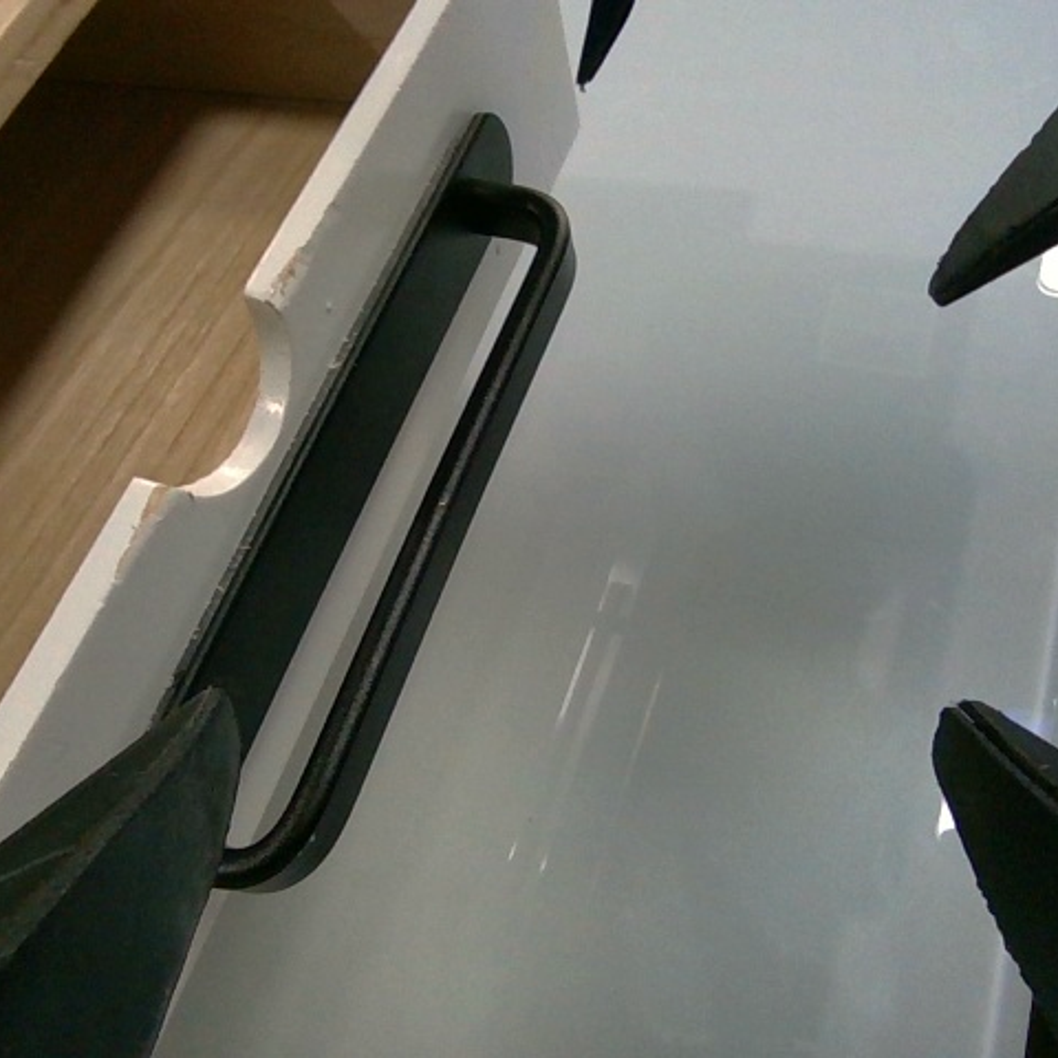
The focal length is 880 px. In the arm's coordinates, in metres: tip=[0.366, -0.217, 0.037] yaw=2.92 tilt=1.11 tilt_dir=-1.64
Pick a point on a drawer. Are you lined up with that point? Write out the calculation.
Drawer: at (49, 424)
Spot straight below the gripper: (716, 960)
Error right in the picture ≈ -0.166 m
Error up in the picture ≈ 0.130 m
Picture right, in the arm's axes = (cos(yaw), sin(yaw)) = (cos(2.92), sin(2.92)) = (-0.976, 0.220)
Picture up, in the arm's axes = (-sin(yaw), cos(yaw)) = (-0.220, -0.976)
Move = error right × picture right + error up × picture up = -0.166 × (-0.976, 0.220) + 0.130 × (-0.220, -0.976) = (0.133, -0.163) m
New position = tip + move = (0.366, -0.217) + (0.133, -0.163) = (0.499, -0.380) m
Distance to move = √(0.133² + (-0.163)²) = 0.210 m
Lined up (within 0.02 m)? 0.210 ≥ 0.02, so no
